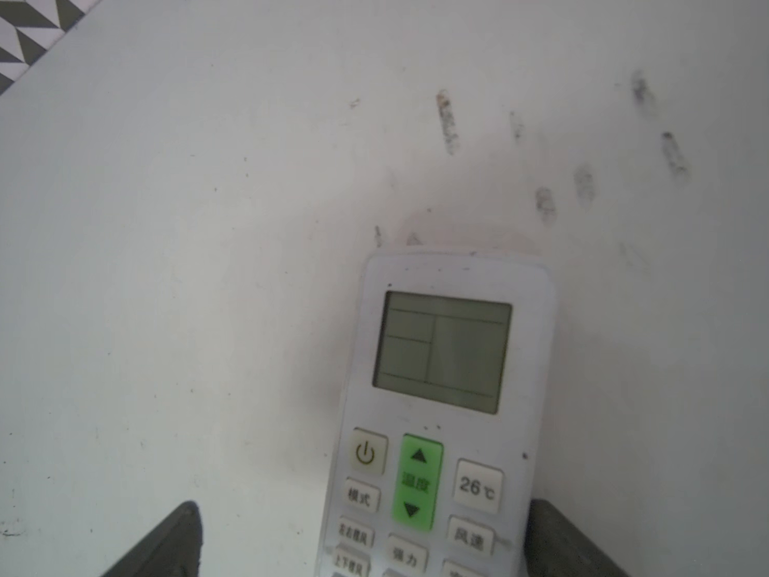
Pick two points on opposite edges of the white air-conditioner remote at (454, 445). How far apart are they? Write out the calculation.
Physical size ≈ 4.7 cm
Edges: (339, 428), (535, 457)
Size in the image = √((535 − 339)² + (457 − 428)²) = 198 px
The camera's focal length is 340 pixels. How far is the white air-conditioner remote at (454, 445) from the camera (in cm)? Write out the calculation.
Depth = focal length × physical size ÷ size in the image = 340 × 4.7 ÷ 198 = 8.1 cm
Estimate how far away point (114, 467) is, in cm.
17.3
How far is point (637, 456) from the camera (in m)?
0.09
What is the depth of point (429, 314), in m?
0.09
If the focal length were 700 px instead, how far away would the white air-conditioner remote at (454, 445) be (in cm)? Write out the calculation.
Depth = focal length × physical size ÷ size in the image = 700 × 4.7 ÷ 198 = 16.6 cm
